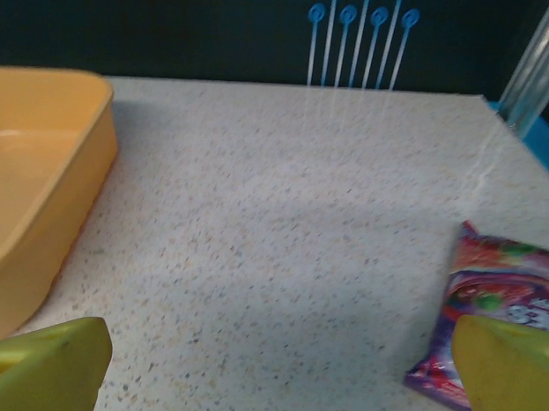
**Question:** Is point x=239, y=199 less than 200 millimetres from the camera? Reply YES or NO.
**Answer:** NO

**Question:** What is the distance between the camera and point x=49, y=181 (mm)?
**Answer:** Roughly 203 millimetres

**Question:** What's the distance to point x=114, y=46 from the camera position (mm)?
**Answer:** Roughly 432 millimetres

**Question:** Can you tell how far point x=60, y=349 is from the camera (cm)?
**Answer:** Roughly 7.5 centimetres

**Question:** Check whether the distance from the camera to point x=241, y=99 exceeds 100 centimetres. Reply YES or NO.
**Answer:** NO

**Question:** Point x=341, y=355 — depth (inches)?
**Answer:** Roughly 8.0 inches

